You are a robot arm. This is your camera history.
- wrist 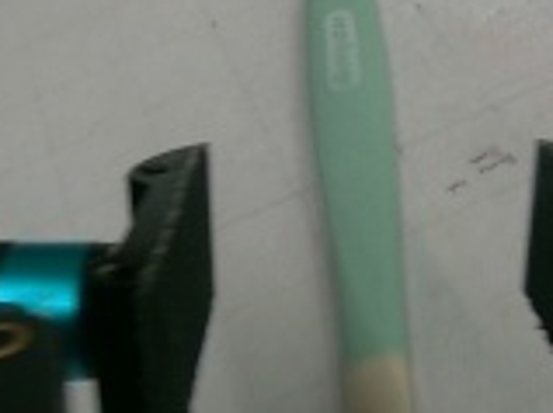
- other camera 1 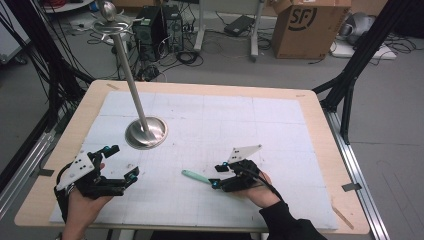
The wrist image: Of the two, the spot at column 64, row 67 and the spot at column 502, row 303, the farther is the spot at column 64, row 67.
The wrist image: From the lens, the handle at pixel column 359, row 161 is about 0.16m away.
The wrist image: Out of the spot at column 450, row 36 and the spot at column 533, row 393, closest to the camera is the spot at column 533, row 393.
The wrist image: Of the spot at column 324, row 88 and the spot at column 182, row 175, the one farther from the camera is the spot at column 324, row 88.
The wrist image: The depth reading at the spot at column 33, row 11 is 0.21m.
